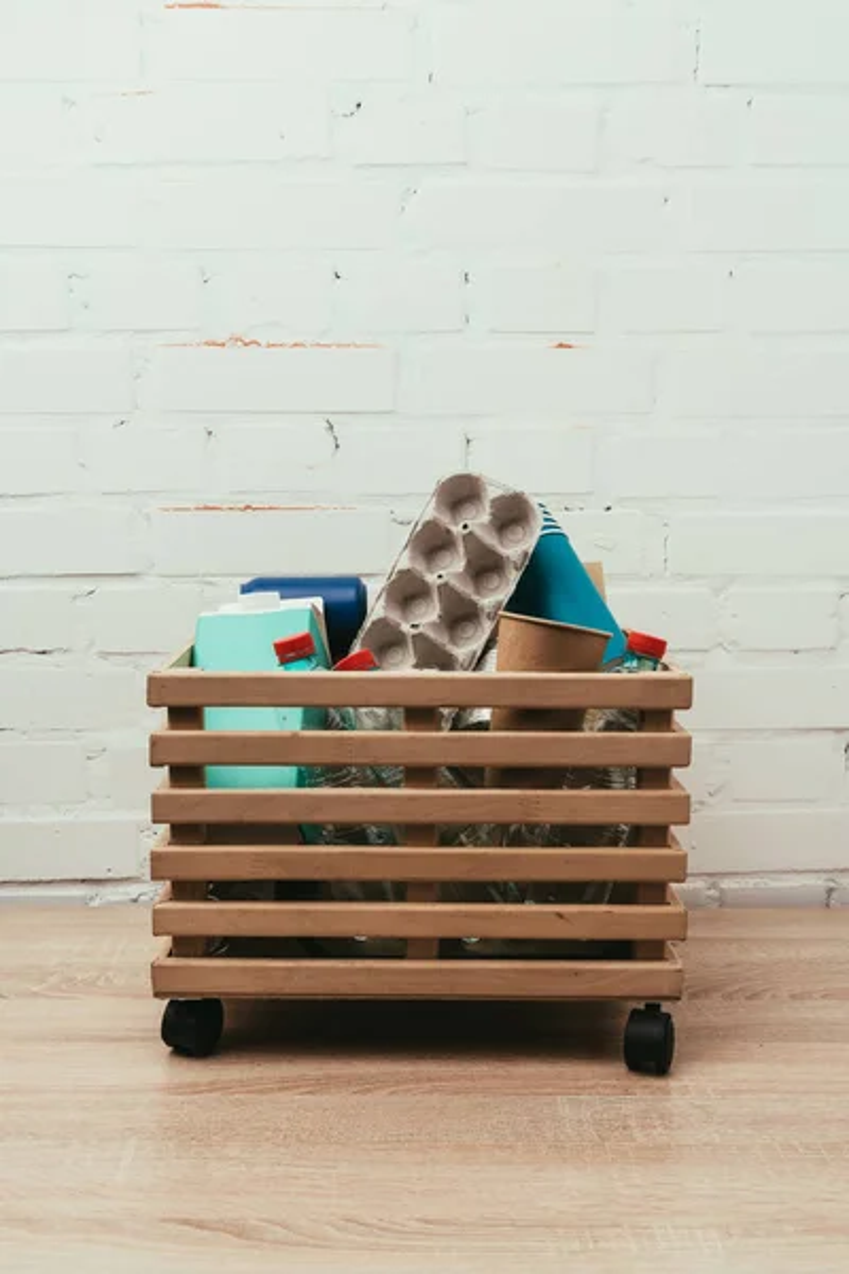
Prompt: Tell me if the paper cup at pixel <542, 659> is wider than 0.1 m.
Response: No.

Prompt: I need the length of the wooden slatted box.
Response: Around 0.40 m long.

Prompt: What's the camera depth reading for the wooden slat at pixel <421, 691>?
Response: Somewhere near 1.79 m.

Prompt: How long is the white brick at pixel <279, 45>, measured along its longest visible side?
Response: Somewhere around 0.25 m.

